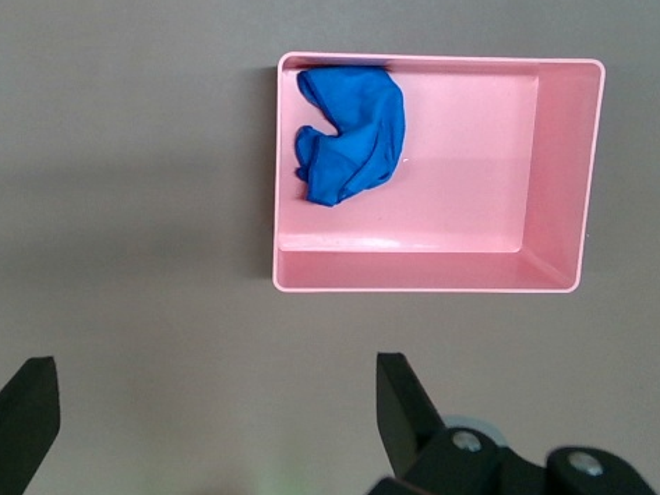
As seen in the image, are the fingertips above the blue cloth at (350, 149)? No.
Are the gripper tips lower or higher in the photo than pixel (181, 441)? Higher.
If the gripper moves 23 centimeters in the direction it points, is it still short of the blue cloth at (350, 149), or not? Yes.
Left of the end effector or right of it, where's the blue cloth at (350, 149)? Right.
